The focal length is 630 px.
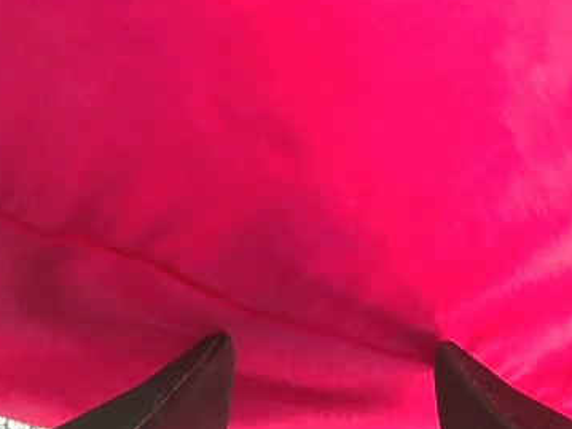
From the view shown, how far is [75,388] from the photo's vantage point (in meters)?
0.147

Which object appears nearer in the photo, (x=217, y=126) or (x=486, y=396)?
(x=486, y=396)

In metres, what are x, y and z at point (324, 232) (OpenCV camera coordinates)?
(0.008, 0.004, 0.134)

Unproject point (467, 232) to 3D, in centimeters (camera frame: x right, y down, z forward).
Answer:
(4.0, 0.4, 13.4)

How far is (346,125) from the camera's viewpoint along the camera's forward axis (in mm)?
125

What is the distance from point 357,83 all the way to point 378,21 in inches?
0.46

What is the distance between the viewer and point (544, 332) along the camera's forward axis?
145 mm

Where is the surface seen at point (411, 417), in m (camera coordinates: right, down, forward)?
(0.032, 0.051, 0.153)

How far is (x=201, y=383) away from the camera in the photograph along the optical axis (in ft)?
0.389

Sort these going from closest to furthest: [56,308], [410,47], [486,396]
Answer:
[486,396], [410,47], [56,308]

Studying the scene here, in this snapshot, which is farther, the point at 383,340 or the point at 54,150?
the point at 383,340

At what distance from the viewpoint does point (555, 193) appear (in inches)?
5.19

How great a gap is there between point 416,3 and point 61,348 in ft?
0.348

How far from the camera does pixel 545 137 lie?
5.00 inches

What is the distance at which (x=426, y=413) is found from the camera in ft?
0.501

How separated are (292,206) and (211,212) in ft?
0.056

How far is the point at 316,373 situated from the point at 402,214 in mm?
45

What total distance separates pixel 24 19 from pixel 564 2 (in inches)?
3.83

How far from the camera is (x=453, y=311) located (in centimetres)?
14.1

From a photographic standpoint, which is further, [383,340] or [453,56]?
[383,340]

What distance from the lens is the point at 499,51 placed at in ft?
0.393

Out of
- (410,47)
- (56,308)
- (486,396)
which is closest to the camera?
(486,396)

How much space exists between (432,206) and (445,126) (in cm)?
1.7
